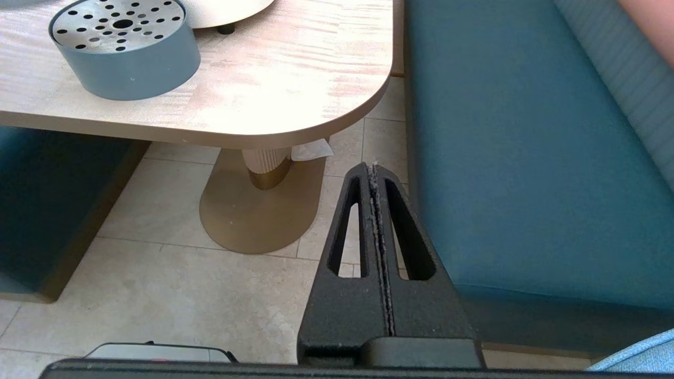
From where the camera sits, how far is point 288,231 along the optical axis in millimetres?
1004

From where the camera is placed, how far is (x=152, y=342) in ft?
2.71

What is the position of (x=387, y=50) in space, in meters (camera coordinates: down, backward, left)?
(-0.161, -0.390, -0.057)

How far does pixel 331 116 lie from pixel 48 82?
30.3cm

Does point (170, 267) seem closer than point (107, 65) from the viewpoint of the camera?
No

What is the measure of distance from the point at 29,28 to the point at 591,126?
98.4 centimetres

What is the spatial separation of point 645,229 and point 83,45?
843 mm

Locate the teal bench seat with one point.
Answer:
(526,158)

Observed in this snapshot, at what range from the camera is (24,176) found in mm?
730

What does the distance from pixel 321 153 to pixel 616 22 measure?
0.87 m

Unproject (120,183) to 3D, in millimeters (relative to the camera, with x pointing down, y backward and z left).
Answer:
(-23, -1049, 678)

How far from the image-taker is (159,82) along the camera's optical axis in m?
0.33

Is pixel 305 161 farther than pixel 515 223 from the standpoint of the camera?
Yes

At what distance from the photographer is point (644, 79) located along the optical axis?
2.420 ft

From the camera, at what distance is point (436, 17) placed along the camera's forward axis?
3.239 feet

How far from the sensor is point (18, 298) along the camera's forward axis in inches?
33.55

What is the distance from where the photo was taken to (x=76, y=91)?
342mm

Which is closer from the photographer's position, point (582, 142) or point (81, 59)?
point (81, 59)
